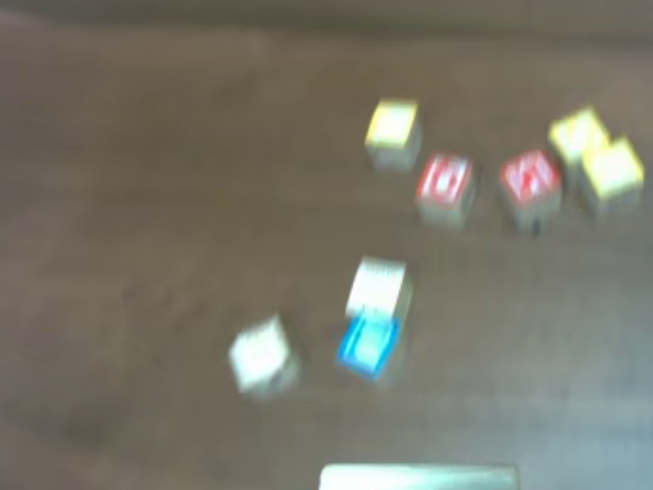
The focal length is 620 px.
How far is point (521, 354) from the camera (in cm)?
37.8
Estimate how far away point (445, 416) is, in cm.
37.3
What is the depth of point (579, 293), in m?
0.386
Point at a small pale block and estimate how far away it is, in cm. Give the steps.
Pixel: (264, 365)
Edge pixels: (233, 372), (289, 348)
Size in the image = √((289 - 233)² + (372 - 348)²) = 61 px
Physical size ≈ 3.8 cm
Distance from the camera = focal length · physical size / size in the image = 620 · 3.8 / 61 = 38.6 cm
